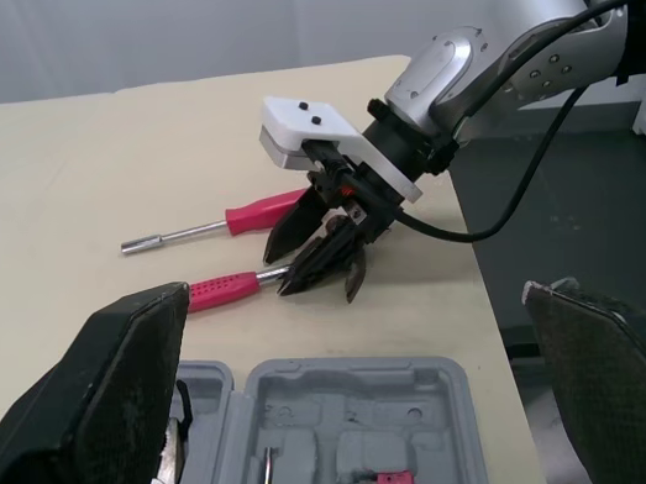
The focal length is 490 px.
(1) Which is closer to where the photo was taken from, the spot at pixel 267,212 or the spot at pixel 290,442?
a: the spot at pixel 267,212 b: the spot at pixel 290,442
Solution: b
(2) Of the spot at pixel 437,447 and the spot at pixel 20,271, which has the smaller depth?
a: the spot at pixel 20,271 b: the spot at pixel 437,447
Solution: b
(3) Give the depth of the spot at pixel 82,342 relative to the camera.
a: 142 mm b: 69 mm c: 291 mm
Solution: b
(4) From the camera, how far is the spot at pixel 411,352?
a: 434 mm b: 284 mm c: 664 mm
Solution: b
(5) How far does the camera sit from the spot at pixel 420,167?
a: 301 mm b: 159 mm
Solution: a
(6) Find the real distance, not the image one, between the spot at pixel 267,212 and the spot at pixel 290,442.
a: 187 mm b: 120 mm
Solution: a
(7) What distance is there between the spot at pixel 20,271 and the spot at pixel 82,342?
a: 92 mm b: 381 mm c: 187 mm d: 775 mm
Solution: b
